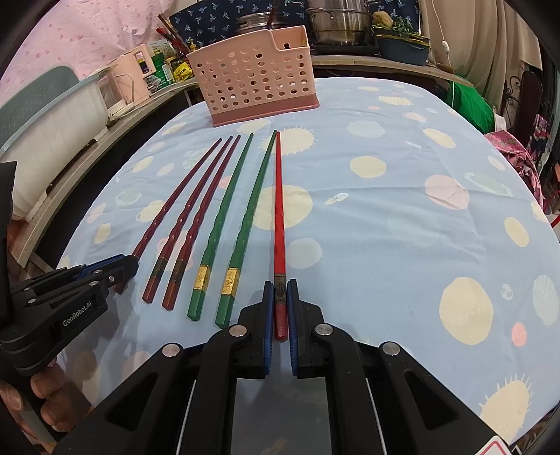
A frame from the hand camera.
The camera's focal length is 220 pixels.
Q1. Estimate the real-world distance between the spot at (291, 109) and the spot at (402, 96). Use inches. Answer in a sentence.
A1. That's roughly 9.0 inches.

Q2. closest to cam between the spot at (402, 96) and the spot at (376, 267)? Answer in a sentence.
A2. The nearer one is the spot at (376, 267).

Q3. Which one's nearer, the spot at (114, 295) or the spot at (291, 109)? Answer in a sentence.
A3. Pretty sure it's the spot at (114, 295).

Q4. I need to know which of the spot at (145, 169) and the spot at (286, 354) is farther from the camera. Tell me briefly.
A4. Looks like the spot at (145, 169).

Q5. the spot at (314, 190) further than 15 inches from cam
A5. no

